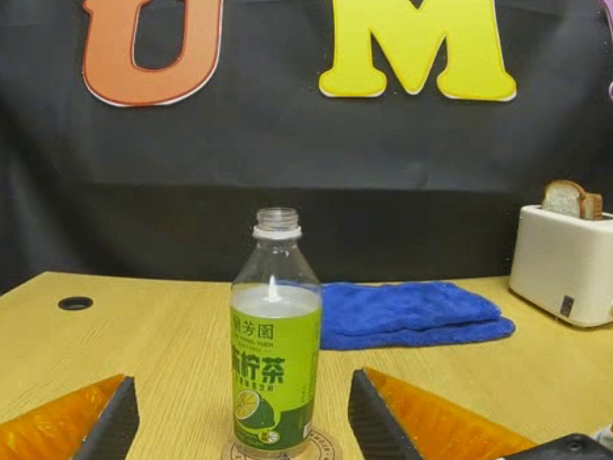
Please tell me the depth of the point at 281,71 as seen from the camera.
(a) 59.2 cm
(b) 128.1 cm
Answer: (a)
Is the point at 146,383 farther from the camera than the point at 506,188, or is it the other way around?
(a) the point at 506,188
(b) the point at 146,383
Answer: (a)
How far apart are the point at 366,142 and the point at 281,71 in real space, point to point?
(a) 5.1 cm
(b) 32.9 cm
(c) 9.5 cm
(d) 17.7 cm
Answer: (d)
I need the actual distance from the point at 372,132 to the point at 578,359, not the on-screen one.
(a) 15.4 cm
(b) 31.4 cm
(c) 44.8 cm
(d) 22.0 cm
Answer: (c)
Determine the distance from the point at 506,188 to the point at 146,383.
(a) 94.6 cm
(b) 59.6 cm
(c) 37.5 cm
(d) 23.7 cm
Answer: (b)
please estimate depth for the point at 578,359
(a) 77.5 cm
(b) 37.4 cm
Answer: (b)
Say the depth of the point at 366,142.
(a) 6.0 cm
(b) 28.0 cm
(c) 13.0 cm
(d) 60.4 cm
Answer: (d)
